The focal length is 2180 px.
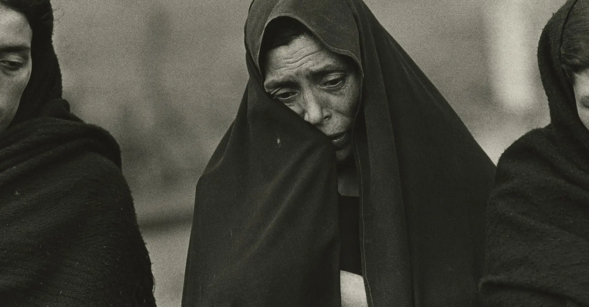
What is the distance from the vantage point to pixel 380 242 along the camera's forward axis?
5951mm

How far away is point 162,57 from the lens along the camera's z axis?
16511mm

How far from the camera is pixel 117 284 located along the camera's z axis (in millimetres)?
6357

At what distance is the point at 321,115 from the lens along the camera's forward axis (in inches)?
245

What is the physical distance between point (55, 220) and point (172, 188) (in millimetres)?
10293

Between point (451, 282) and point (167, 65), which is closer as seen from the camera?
point (451, 282)

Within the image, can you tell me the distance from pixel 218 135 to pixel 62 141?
10102mm

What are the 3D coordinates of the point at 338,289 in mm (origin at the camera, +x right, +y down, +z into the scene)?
(121, 374, 6006)

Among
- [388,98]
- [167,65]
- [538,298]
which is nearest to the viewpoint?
[538,298]

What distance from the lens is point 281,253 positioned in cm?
596

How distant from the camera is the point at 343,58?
6.24 m

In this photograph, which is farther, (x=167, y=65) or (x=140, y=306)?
(x=167, y=65)

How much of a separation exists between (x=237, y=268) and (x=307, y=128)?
20.2 inches

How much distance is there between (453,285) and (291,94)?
80 centimetres

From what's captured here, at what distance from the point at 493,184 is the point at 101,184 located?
1162mm

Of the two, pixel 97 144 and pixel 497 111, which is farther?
pixel 497 111

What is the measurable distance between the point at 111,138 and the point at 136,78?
31.7 feet

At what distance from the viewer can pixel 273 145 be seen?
6.37 meters

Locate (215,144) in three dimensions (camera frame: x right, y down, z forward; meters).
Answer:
(-0.61, -0.07, 16.72)

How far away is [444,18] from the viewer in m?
16.8

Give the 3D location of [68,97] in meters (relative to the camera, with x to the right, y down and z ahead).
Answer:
(-1.62, -0.40, 15.61)

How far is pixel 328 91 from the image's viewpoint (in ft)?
20.5

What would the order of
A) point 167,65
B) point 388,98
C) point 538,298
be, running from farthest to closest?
1. point 167,65
2. point 388,98
3. point 538,298
